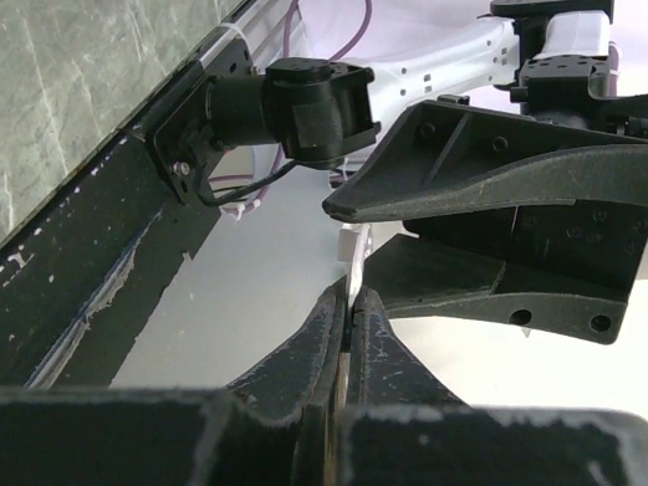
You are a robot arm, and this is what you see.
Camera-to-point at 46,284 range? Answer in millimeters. about 338 mm
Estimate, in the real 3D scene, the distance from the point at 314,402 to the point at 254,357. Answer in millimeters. about 527 mm
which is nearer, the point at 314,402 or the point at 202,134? the point at 314,402
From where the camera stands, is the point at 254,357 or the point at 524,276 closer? the point at 524,276
